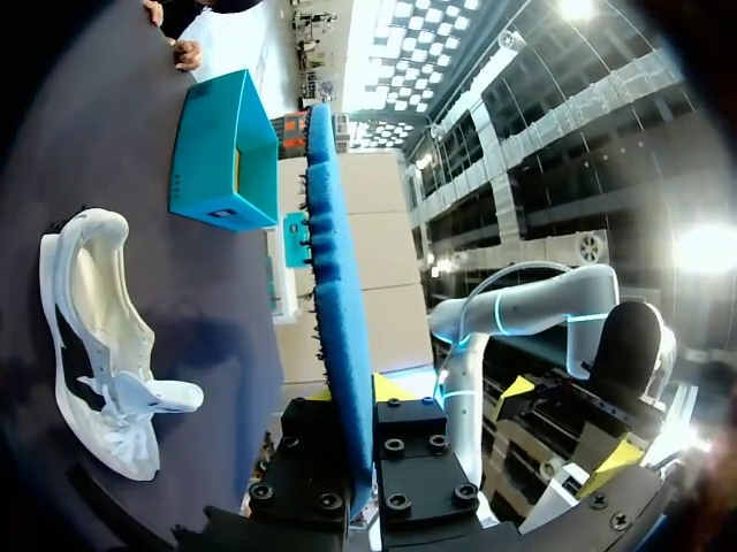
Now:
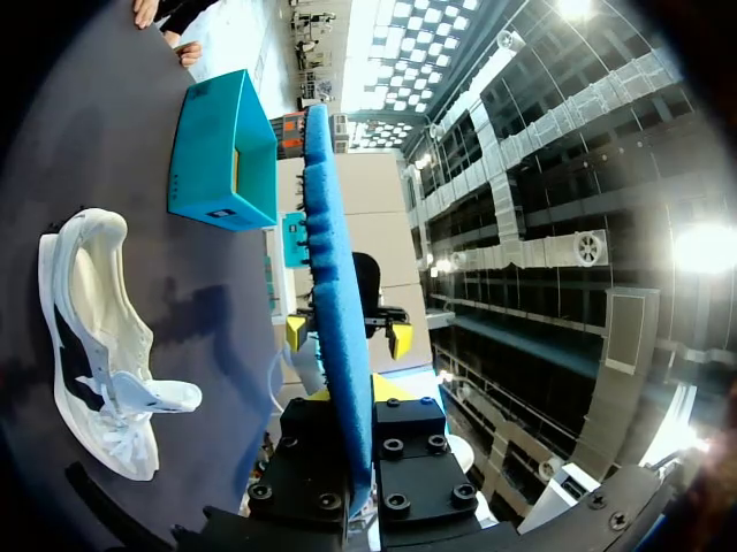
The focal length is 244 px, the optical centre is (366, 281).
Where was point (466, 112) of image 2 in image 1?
[467, 112]
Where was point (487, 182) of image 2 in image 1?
[488, 182]
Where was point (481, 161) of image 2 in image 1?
[482, 161]
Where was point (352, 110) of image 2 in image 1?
[353, 110]
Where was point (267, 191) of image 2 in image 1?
[268, 191]
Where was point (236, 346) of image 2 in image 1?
[238, 346]
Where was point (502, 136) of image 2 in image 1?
[503, 136]
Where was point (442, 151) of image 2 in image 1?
[443, 151]
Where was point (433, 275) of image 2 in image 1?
[434, 275]
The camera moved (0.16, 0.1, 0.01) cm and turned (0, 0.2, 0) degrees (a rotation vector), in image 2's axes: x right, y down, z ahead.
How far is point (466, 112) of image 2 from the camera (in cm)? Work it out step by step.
Same point in image 1: (467, 112)
Lens distortion: too large to triangulate
Estimated depth ≈ 516.9 cm
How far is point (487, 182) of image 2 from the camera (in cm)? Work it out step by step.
Same point in image 1: (488, 182)
Lens distortion: too large to triangulate
Estimated depth ≈ 510.9 cm
